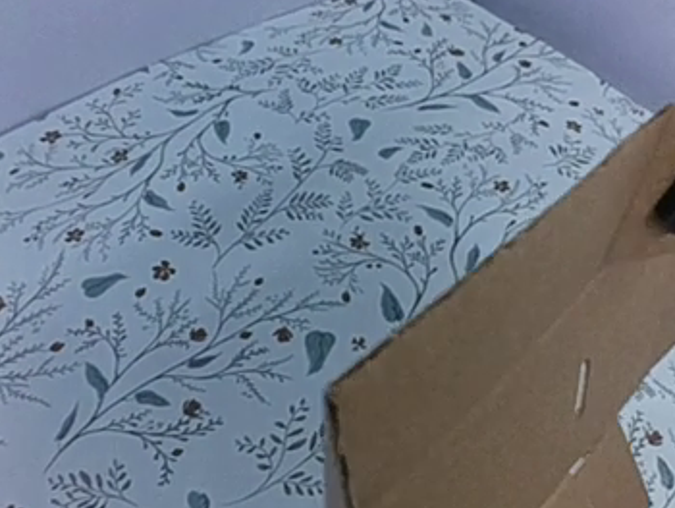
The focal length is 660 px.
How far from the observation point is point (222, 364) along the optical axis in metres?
0.411

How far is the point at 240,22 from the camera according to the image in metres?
0.659

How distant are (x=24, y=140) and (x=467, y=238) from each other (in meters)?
0.391

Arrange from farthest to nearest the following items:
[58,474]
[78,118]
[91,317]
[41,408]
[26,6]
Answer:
[78,118]
[26,6]
[91,317]
[41,408]
[58,474]

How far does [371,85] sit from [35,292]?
355mm

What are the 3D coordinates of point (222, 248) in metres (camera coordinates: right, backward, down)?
(-0.083, -0.471, -0.004)

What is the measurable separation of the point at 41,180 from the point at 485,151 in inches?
14.94

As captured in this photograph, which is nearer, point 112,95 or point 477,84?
point 112,95

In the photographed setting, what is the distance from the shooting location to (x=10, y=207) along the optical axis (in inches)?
19.09

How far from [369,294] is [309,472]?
136mm

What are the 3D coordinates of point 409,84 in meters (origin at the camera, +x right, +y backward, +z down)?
(0.069, -0.617, -0.164)

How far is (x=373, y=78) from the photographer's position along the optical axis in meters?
0.619

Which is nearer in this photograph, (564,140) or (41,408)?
(41,408)

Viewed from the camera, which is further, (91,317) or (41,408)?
(91,317)

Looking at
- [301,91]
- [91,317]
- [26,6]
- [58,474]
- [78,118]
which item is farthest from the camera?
[301,91]

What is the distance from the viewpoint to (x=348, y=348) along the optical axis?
0.424 metres

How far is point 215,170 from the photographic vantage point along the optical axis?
1.716ft

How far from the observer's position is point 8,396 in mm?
383

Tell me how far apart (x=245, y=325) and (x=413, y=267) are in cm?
12.8

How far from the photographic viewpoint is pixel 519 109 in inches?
23.83

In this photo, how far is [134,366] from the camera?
40.5 cm

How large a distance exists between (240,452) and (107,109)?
13.78 inches

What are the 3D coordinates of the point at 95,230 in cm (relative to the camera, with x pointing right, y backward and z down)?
(-18.3, -47.5, -1.8)
